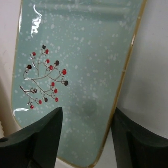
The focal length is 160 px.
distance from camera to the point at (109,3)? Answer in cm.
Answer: 14.2 cm
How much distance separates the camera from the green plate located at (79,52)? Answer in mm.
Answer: 162 mm
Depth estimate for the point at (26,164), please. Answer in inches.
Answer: 2.6 in
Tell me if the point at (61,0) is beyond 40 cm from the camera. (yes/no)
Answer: No
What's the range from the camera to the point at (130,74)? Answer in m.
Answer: 0.139 m
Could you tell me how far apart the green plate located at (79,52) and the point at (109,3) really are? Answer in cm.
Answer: 5.3 cm
